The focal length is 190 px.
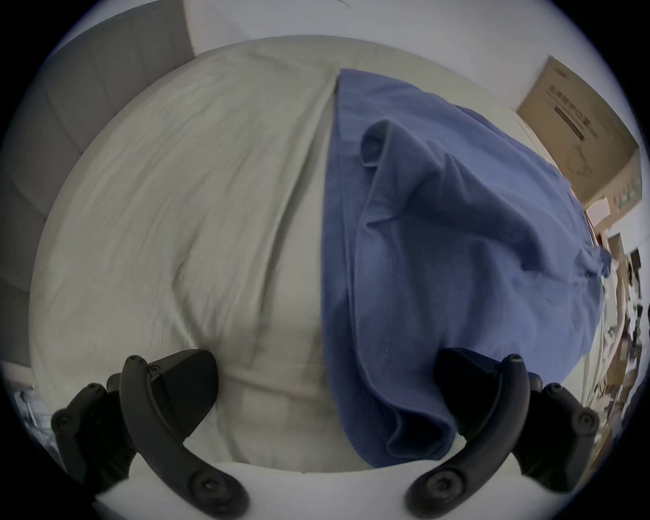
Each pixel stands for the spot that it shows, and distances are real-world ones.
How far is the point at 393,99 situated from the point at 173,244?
0.208 meters

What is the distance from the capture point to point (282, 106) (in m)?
0.116

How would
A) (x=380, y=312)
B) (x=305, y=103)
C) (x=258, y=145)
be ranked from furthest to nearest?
1. (x=305, y=103)
2. (x=258, y=145)
3. (x=380, y=312)

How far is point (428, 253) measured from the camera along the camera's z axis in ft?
0.276

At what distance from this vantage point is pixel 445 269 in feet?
0.270

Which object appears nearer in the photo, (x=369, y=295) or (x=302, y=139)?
(x=369, y=295)

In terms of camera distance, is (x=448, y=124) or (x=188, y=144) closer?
(x=188, y=144)

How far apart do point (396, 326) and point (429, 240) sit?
0.147 feet

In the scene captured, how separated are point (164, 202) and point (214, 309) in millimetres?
69

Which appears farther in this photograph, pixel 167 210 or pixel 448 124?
pixel 448 124

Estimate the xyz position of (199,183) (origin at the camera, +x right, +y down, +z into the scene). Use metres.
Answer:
(-0.070, -0.043, 0.087)

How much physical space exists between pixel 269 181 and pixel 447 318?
0.371 ft

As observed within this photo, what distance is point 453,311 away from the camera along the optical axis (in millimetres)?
77

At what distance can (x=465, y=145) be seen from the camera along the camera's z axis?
0.374ft

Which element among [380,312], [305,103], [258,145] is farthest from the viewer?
[305,103]

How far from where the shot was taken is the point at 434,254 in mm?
84

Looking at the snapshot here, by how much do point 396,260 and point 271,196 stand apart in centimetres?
7.0

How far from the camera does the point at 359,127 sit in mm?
113

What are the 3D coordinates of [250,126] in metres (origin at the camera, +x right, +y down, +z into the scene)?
(-0.052, -0.093, 0.105)

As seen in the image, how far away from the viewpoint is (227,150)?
0.096 m

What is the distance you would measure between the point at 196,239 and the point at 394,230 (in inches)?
3.96

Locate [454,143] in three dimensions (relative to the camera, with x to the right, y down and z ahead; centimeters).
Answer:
(10.4, -9.4, 11.2)

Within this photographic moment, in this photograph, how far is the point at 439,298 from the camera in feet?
0.257
